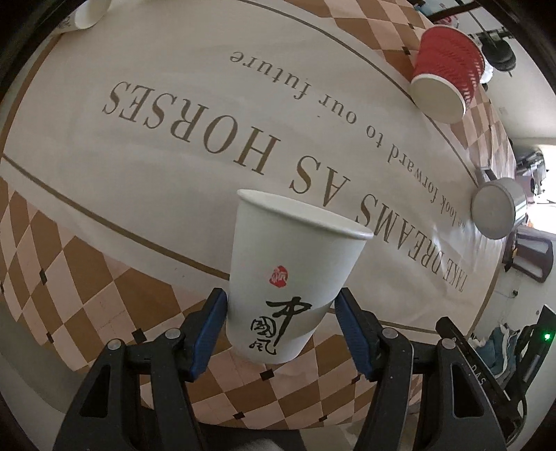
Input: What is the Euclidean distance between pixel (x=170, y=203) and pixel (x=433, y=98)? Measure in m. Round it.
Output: 0.24 m or so.
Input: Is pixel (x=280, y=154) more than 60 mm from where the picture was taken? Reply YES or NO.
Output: YES
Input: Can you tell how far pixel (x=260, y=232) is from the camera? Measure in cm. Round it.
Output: Depth: 8 cm.
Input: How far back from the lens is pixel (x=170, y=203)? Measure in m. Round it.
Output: The camera is 0.13 m from pixel (x=170, y=203).
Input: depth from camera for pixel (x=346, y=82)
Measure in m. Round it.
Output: 0.14 m.
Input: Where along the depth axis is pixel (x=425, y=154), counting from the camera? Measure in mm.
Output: The depth is 169 mm.
